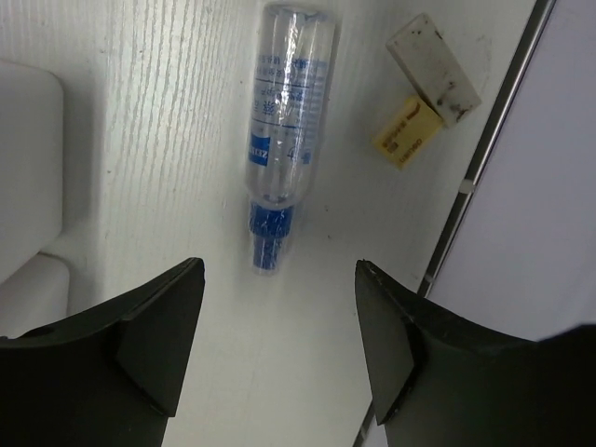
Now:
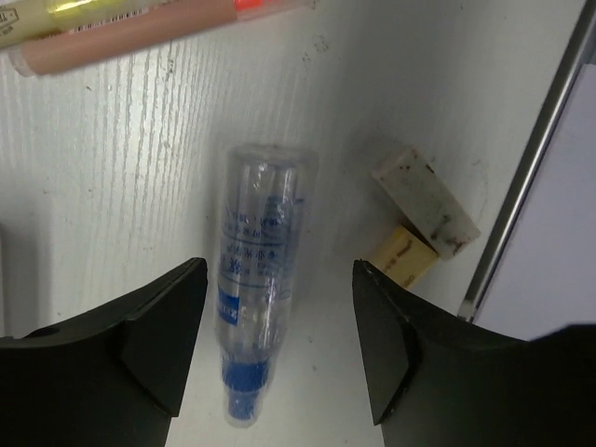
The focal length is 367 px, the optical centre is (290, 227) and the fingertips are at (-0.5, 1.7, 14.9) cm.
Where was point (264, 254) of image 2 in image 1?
[293, 95]
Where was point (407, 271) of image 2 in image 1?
[415, 134]
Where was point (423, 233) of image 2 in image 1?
[430, 98]
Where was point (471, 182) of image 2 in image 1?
[476, 56]
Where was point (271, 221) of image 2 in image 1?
[301, 63]
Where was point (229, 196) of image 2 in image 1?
[264, 45]
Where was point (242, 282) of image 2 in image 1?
[273, 123]
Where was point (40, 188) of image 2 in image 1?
[97, 47]
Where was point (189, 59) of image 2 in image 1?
out of view
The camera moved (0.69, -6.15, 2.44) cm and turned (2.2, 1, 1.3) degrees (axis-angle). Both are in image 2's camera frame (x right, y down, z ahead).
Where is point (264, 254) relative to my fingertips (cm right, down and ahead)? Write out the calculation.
Match in image 1: (293, 95)
Lens distortion: small
Corrected for the turn = (293, 95) rotated by (-2.2, -1, -1.3) degrees = (284, 111)
Parallax in y = 111 - 254 = -143 px
Pixels from centre = 111 - 227 = -116 px
Depth = (focal length * move down - pixels from centre * move ahead) / parallax = (367 * (-6.15) - (-116) * 2.44) / (-143) = (-2257.05 - (-283.04)) / (-143) = -1974.01 / (-143) = 13.8 cm
Right of the camera = (x - centre x) * depth / focal length = (264 - 290) * 13.8 / 367 = -1.0 cm
Down from the camera = (y - centre y) * depth / focal length = (254 - 227) * 13.8 / 367 = 1.0 cm
From the fingertips = (right, down, depth) - fingertips = (-1.0, 1.0, 13.8) - (-0.5, 1.7, 14.9) = (-0.5, -0.7, -1.1) cm
Would closing now pinch that exact spot? maybe
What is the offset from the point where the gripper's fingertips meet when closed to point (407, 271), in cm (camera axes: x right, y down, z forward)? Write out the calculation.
Match in image 1: (415, 134)
Lens distortion: small
Corrected for the turn = (415, 134) rotated by (-2.2, -1, -1.3) degrees = (405, 147)
Parallax in y = 147 - 271 = -124 px
Pixels from centre = 147 - 227 = -80 px
Depth = (focal length * move down - pixels from centre * move ahead) / parallax = (367 * (-6.15) - (-80) * 2.44) / (-124) = (-2257.05 - (-195.2)) / (-124) = -2061.85 / (-124) = 16.6 cm
Right of the camera = (x - centre x) * depth / focal length = (407 - 290) * 16.6 / 367 = 5.3 cm
Down from the camera = (y - centre y) * depth / focal length = (271 - 227) * 16.6 / 367 = 2.0 cm
From the fingertips = (right, down, depth) - fingertips = (5.3, 2.0, 16.6) - (-0.5, 1.7, 14.9) = (5.8, 0.3, 1.7) cm
Would closing now pinch that exact spot? no
